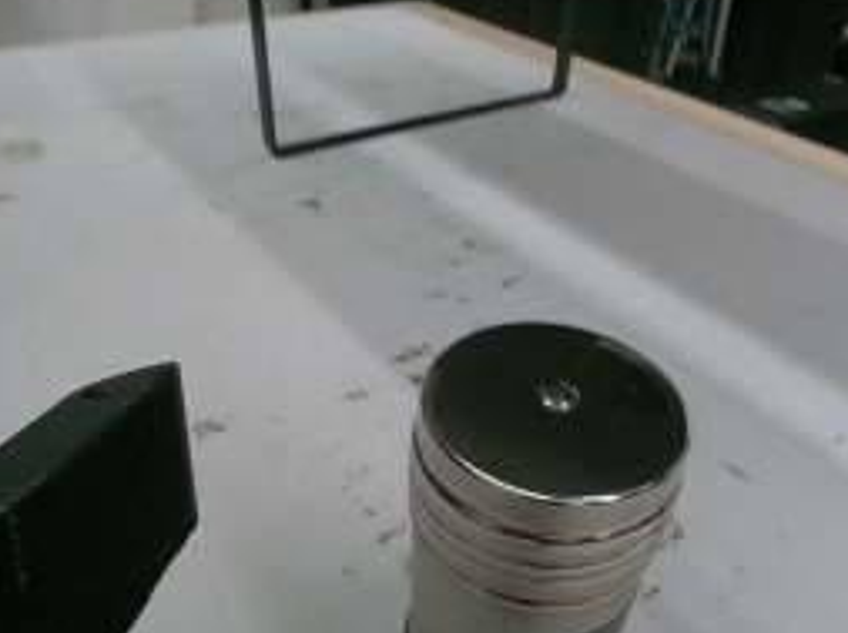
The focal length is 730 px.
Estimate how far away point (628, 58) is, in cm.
204.7
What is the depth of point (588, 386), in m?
0.11
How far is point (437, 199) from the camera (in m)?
0.33
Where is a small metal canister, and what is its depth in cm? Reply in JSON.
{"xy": [548, 427], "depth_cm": 10.3}
